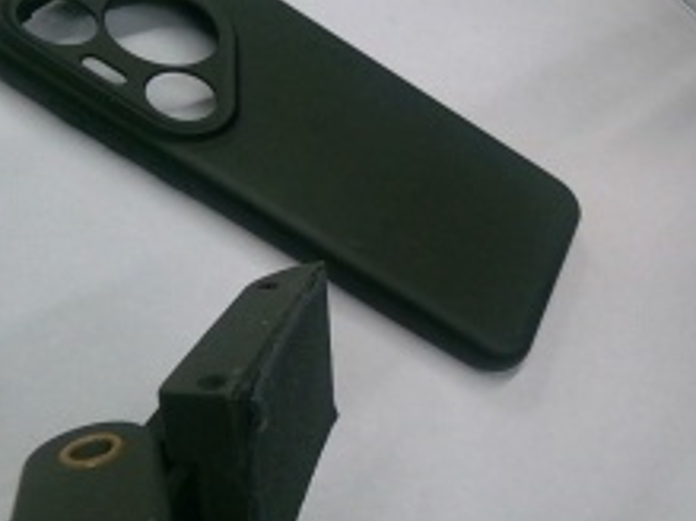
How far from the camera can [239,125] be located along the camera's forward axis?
0.196 metres

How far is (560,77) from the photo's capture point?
0.887 ft

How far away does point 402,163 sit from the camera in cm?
20.6

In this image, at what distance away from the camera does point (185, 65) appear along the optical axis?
198 millimetres

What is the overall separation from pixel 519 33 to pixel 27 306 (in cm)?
20.6

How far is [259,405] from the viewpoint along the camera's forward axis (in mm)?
71

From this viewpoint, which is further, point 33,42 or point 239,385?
point 33,42

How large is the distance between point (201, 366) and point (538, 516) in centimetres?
12.5

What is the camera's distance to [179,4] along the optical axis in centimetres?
21.6

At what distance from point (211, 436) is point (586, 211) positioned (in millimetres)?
194

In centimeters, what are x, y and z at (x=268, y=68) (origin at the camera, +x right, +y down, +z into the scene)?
(-2.2, -5.5, 21.0)

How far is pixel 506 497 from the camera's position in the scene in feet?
0.551

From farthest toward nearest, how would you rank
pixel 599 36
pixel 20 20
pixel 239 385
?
pixel 599 36
pixel 20 20
pixel 239 385

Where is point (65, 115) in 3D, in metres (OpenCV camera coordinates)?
(-0.070, -0.036, 0.190)

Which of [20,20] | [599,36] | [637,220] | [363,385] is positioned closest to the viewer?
[363,385]

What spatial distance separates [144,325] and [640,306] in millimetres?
151

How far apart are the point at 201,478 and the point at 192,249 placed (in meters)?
0.118

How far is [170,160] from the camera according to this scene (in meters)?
0.185

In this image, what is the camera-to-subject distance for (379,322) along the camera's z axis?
18.6cm

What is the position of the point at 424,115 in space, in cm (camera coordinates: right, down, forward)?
(2.5, -4.5, 21.9)

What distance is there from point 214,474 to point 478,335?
12.1 cm

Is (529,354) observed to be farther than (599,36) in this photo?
No

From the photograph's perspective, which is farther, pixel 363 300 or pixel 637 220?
pixel 637 220
